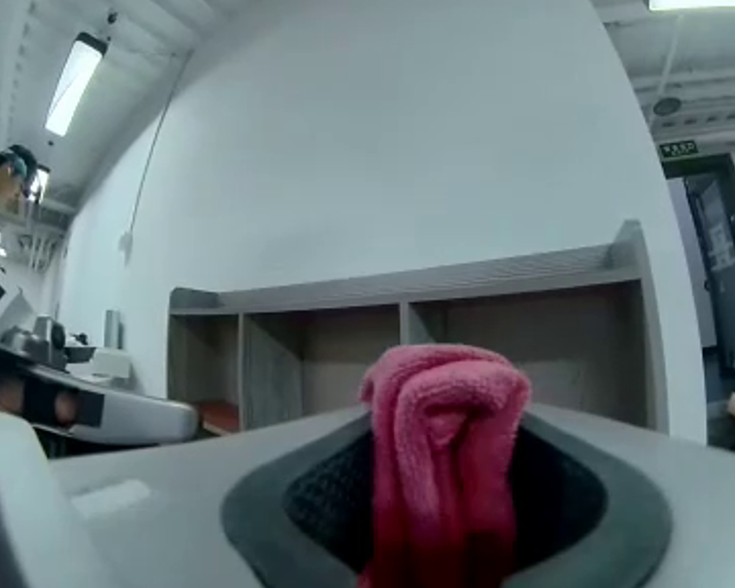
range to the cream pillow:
No cream pillow in this image
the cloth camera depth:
8.5 cm
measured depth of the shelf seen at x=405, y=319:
34.8 cm
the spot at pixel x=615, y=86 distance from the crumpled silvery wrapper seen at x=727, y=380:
Crumpled silvery wrapper not found
